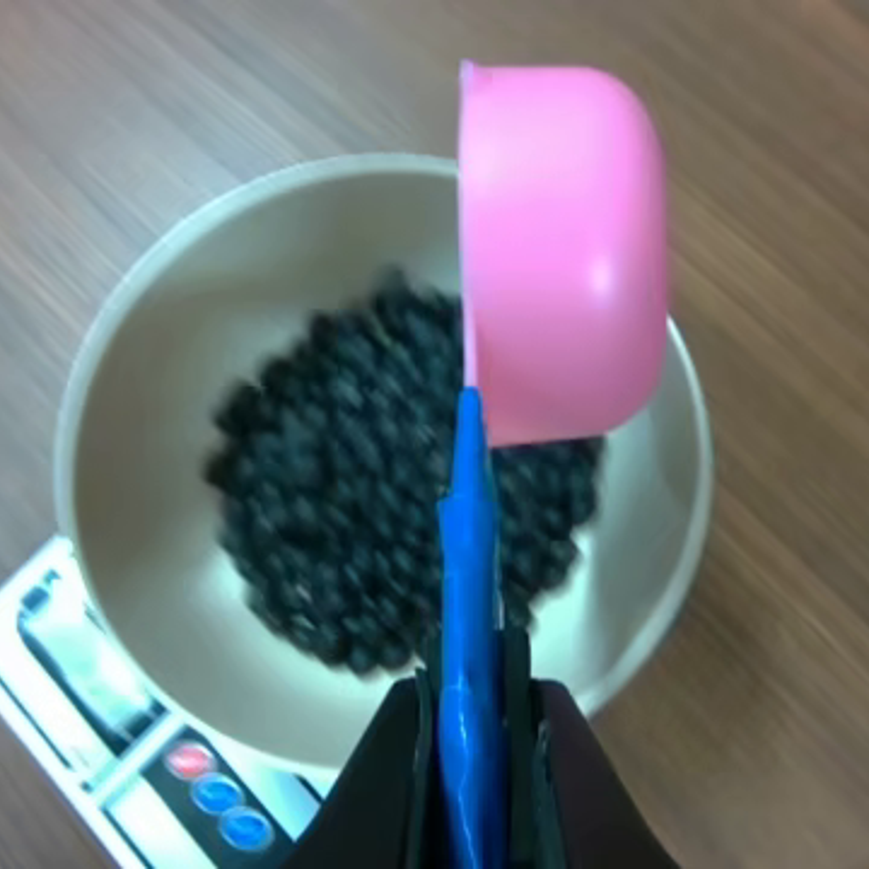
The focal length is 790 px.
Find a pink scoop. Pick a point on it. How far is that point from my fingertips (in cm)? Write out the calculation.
Where the fingertips would meet: pixel (482, 720), depth: about 9.5 cm
Pink scoop: pixel (566, 261), depth: about 12.9 cm
Forward = object depth - fingertip depth = 12.9 - 9.5 = 3.4 cm
Right of the fingertips: about 1.4 cm
Down from the fingertips: about -6.3 cm
Straight-line distance = sqrt(forward^2 + right^2 + down^2) = sqrt(3.4^2 + 1.4^2 + (-6.3)^2) = 7.3 cm
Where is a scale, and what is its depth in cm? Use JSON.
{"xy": [179, 805], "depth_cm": 25.4}
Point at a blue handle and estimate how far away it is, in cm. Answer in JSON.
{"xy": [474, 763], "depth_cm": 7.5}
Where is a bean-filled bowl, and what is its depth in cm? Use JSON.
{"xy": [259, 413], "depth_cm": 26.0}
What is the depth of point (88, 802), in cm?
25.5
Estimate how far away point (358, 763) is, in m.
0.07
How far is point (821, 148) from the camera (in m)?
0.35
